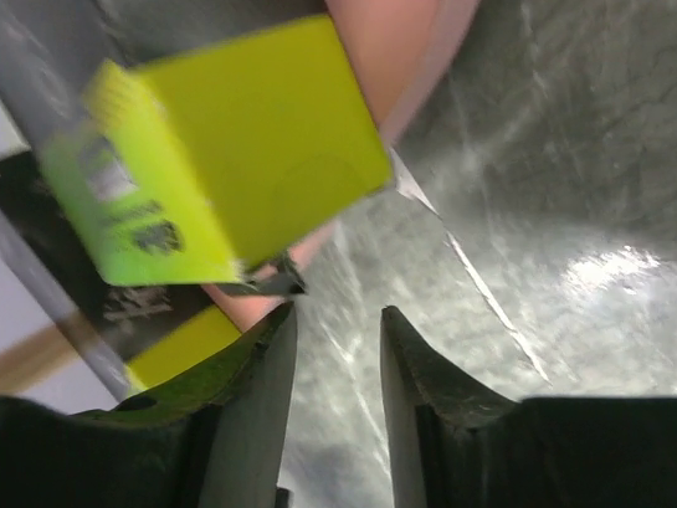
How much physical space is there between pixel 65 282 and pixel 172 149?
0.618ft

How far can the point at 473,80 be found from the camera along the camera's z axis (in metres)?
0.14

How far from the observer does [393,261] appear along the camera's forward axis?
7.71 inches

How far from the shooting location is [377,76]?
4.70 inches

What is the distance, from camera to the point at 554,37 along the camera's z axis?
11.5 cm

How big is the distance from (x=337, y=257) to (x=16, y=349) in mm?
234

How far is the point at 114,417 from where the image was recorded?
6.7 centimetres

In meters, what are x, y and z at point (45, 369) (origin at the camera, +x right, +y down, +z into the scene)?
(-0.191, 0.075, 0.319)

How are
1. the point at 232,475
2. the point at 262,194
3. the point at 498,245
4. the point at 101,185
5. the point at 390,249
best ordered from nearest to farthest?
1. the point at 232,475
2. the point at 262,194
3. the point at 101,185
4. the point at 498,245
5. the point at 390,249

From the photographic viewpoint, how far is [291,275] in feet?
0.44

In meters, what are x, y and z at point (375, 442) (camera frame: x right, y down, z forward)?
(0.022, 0.111, 0.285)

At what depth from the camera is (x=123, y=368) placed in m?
0.25

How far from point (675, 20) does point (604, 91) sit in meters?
0.02

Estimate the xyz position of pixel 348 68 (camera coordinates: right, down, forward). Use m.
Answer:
(0.002, -0.045, 0.119)

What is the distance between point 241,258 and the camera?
0.331ft

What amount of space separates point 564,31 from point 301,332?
20.6 centimetres

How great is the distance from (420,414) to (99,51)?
8.8 centimetres

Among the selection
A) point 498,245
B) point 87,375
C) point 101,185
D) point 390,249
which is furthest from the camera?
point 87,375

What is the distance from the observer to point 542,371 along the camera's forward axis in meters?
0.17

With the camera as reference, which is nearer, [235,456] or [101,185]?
[235,456]

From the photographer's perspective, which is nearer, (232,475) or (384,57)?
(232,475)

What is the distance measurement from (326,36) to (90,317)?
0.20m

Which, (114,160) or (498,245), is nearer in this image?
(114,160)
